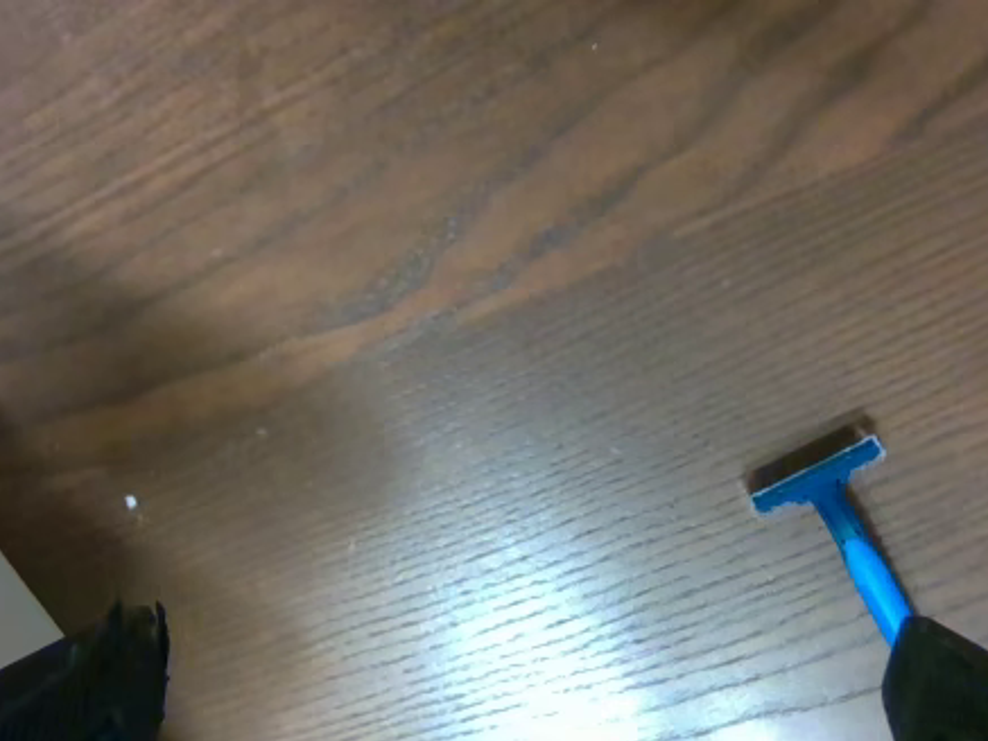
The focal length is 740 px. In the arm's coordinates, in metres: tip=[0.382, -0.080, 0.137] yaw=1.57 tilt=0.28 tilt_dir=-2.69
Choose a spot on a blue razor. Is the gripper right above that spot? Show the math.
Blue razor: pixel (808, 477)
Spot straight below the gripper: (580, 429)
Gap right in the image: about 0.072 m
Gap up in the image: about -0.012 m
Image right, in the arm's axes = (cos(yaw), sin(yaw)) = (cos(1.57), sin(1.57)) = (0.001, 1.000)
Image up, in the arm's axes = (-sin(yaw), cos(yaw)) = (-1.000, 0.001)
Move = gap right * image right + gap up * image up = 0.072 * (0.001, 1.000) + (-0.012) * (-1.000, 0.001) = (0.012, 0.072) m
Goal = tip + move = (0.382, -0.080) + (0.012, 0.072) = (0.394, -0.008) m
Distance to move = sqrt(0.012^2 + 0.072^2) = 0.073 m
Lined up (within 0.02 m)? 0.073 >= 0.02, so no
